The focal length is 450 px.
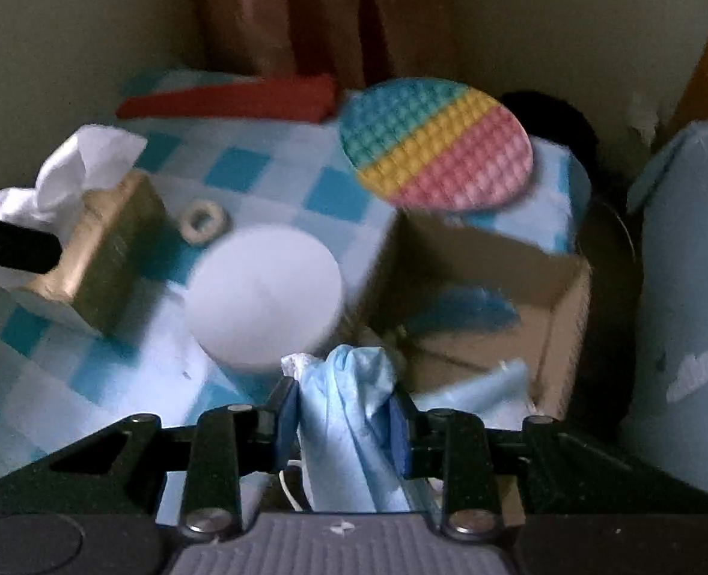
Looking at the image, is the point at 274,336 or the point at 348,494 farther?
the point at 274,336

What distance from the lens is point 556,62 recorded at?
0.921 meters

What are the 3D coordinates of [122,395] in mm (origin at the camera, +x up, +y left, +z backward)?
(-81, 172, -296)

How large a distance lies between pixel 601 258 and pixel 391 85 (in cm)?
73.3

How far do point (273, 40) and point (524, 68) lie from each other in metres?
0.743

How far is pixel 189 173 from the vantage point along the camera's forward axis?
40.8 cm

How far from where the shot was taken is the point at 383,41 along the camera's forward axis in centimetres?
69.8

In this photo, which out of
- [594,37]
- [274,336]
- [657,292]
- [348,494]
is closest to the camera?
[348,494]

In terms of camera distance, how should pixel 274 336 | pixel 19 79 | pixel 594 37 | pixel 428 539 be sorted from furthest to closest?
1. pixel 594 37
2. pixel 19 79
3. pixel 274 336
4. pixel 428 539

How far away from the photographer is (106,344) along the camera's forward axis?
1.039 ft

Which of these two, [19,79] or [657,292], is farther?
[657,292]

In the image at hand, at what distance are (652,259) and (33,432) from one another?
1.004m

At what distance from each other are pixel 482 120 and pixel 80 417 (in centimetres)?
46.0

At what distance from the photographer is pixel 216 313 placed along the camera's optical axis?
0.256 m

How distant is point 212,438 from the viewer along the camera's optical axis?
0.295 feet

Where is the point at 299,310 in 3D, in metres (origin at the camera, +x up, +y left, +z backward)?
(-0.013, 0.032, -0.256)

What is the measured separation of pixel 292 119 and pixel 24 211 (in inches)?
13.27

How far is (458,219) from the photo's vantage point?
379mm

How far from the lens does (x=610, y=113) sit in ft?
3.162

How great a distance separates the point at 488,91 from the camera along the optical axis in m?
1.071

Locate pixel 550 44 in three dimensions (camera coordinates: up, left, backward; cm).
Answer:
(58.3, -47.5, -89.0)

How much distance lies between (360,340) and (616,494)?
8.26 inches
